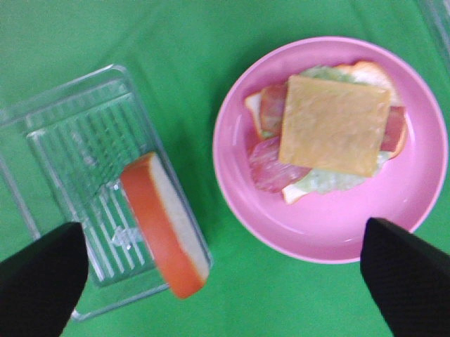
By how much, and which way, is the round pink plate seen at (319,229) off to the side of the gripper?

0.096m to the right

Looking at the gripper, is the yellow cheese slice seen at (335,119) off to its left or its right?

right

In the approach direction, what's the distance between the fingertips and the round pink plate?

0.186m

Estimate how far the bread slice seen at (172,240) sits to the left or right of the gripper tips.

0.029m to the left

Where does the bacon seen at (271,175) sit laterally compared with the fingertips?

0.046m to the right

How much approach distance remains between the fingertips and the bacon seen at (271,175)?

0.185m

